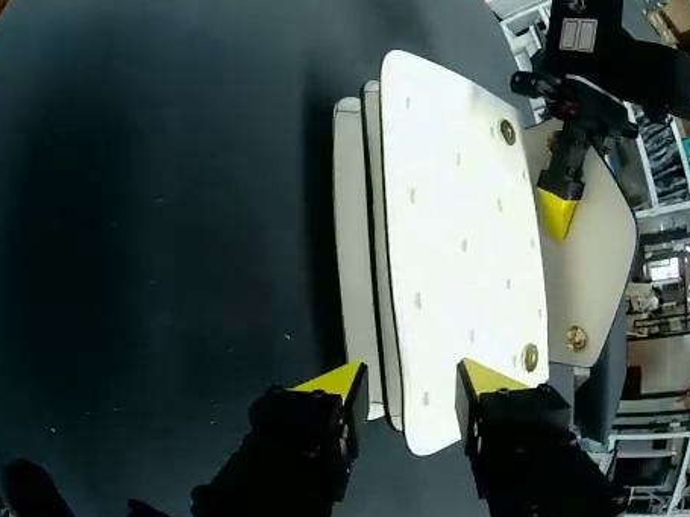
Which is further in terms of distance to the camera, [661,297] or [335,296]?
[661,297]

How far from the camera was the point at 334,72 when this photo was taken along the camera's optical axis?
0.654ft

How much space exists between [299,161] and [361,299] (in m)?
0.088

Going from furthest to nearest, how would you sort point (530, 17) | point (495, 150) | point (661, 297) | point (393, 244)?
1. point (661, 297)
2. point (530, 17)
3. point (495, 150)
4. point (393, 244)

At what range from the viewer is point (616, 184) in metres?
0.144

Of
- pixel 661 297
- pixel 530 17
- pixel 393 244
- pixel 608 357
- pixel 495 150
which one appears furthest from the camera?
pixel 661 297

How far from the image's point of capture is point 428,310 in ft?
0.440

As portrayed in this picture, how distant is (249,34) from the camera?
0.160 metres

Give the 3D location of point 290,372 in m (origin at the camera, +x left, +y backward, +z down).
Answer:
(0.030, -0.157, 0.058)

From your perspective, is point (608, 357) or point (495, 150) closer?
point (495, 150)

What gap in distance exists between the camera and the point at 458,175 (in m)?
0.149

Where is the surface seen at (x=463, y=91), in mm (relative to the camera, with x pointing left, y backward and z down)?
(-64, -157, -97)

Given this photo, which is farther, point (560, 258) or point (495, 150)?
point (560, 258)

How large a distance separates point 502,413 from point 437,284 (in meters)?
0.075

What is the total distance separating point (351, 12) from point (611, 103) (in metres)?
0.219

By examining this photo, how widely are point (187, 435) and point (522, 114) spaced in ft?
1.883

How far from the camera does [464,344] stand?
0.473ft

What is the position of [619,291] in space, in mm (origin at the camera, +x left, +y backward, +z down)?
(-175, -151, 25)

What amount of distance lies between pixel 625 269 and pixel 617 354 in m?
1.199

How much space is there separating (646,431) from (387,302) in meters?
3.493

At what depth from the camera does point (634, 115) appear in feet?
5.355

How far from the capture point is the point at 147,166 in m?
0.126

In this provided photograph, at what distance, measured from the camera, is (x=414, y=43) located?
0.266m
